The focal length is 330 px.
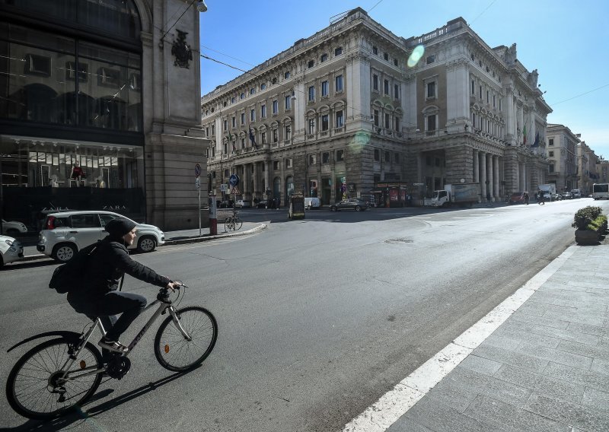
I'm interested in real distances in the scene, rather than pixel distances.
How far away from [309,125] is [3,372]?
152 feet

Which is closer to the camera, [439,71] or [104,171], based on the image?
[104,171]

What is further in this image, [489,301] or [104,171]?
[104,171]

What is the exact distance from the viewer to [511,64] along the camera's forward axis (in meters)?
55.6

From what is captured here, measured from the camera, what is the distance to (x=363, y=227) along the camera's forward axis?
58.2ft

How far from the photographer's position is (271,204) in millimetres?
47781

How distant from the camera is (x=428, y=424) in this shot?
8.29ft

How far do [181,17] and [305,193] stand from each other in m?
31.1

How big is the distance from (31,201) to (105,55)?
790 cm

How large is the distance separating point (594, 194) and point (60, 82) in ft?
235

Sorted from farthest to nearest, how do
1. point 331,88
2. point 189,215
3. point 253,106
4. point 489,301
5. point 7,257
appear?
1. point 253,106
2. point 331,88
3. point 189,215
4. point 7,257
5. point 489,301

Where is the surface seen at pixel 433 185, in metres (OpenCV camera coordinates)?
(19.26, -4.49, 49.97)

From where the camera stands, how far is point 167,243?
539 inches

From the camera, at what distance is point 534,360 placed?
3.41 metres

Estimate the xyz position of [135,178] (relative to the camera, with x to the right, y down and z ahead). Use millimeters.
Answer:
(-8869, -1973, 17531)

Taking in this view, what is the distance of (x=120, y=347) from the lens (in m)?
3.02

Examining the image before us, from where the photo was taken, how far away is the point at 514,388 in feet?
9.66

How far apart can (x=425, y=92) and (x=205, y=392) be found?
5054 cm

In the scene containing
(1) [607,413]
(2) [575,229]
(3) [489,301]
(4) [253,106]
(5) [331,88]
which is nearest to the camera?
(1) [607,413]

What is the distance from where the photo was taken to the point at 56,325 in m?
4.64

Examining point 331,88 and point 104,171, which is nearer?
point 104,171

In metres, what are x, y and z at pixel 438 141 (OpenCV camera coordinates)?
(17.82, -9.84, 44.41)

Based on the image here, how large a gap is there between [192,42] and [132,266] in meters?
19.8
